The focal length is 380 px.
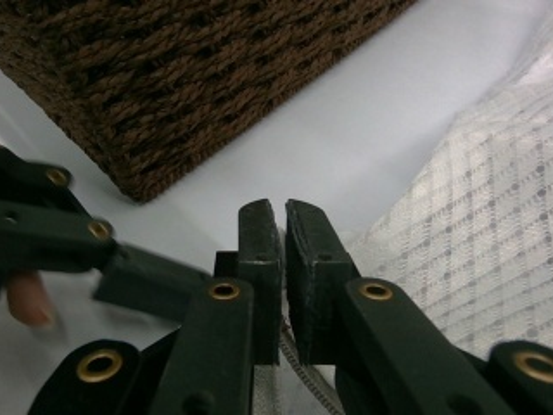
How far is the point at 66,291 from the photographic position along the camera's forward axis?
14.8 cm

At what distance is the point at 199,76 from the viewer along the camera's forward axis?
0.15 m

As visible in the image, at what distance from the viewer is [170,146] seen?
0.520ft

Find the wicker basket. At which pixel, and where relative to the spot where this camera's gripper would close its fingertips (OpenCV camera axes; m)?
(165, 78), offset (-0.041, -0.057, 0.025)

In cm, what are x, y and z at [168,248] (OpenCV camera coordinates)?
(-4.6, 1.7, 15.7)

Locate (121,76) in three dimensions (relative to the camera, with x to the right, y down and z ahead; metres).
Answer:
(-0.054, -0.045, 0.125)

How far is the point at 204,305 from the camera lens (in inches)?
2.55

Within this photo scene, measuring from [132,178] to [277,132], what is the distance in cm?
7.6

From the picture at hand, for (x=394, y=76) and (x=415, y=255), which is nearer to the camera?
(x=415, y=255)

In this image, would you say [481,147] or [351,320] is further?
[481,147]

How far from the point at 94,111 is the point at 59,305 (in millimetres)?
80

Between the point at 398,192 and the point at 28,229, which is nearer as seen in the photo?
the point at 28,229

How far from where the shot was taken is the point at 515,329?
0.12m

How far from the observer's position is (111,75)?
0.12 metres

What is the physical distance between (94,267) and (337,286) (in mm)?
78

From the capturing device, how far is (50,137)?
0.20 meters

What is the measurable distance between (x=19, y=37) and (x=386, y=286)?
0.14 m

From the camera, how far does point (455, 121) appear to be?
187mm
